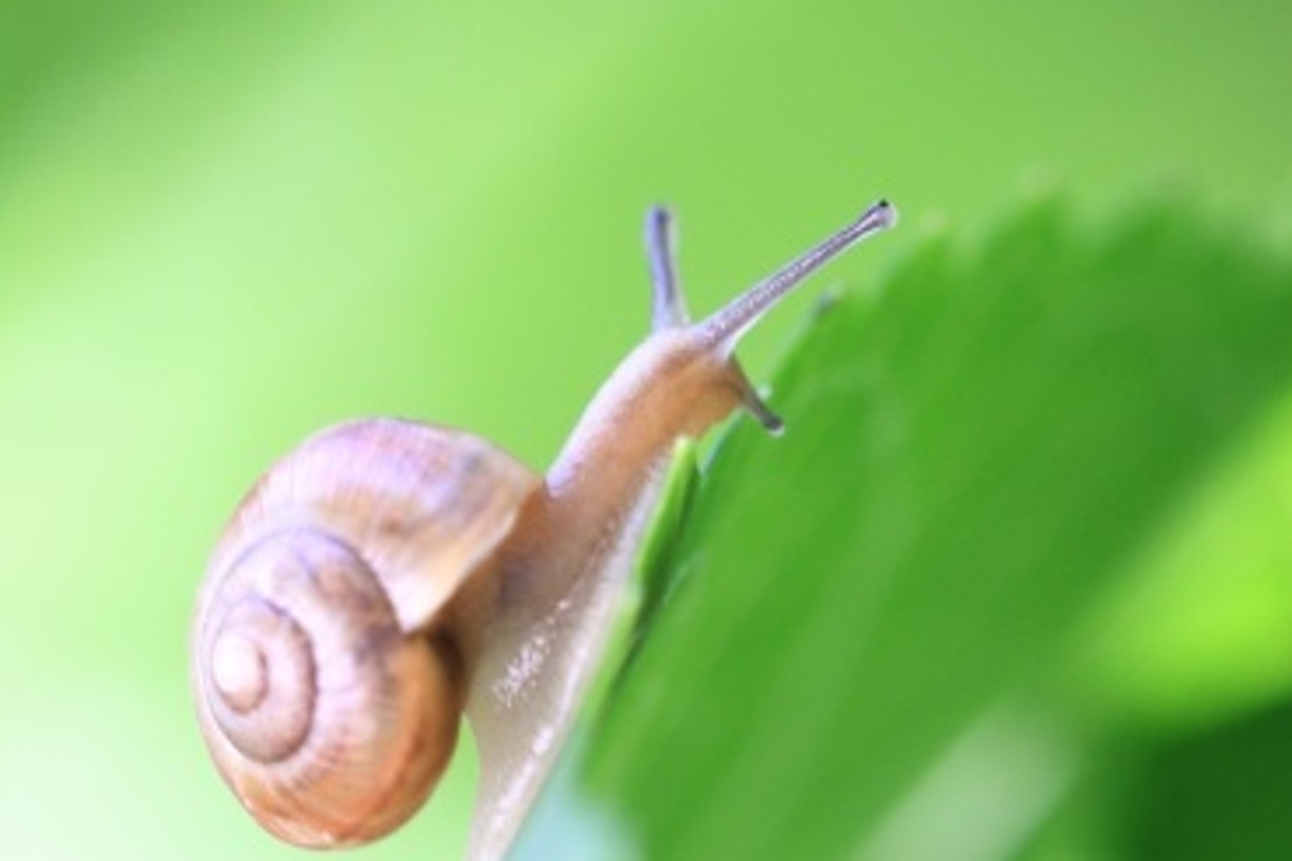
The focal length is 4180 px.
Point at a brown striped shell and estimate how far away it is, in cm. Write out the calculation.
Pixel: (351, 624)
Edge pixels: (278, 834), (421, 425)
Size in the image = sqrt((421 - 278)^2 + (834 - 425)^2) = 433 px
Actual size: about 1.4 cm
Depth = focal length * actual size / size in the image = 4180 * 1.4 / 433 = 13.5 cm
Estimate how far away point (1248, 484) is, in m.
0.12
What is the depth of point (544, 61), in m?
0.16
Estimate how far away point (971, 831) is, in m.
0.12
